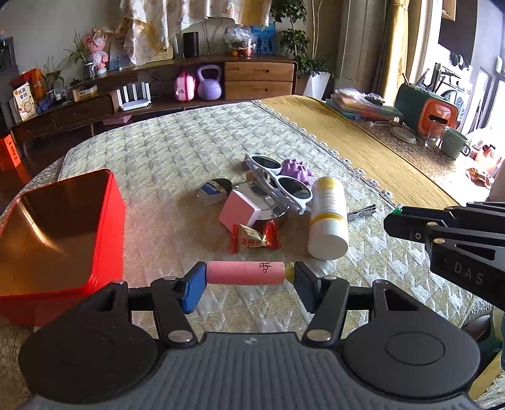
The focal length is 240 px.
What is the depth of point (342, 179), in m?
0.367
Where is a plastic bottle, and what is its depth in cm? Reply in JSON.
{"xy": [328, 234], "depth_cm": 22.4}
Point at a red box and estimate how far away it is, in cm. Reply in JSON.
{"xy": [62, 232], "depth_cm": 25.7}
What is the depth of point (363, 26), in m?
1.145
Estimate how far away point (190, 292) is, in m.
0.103
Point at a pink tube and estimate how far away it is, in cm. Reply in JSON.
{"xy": [221, 272], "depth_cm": 14.2}
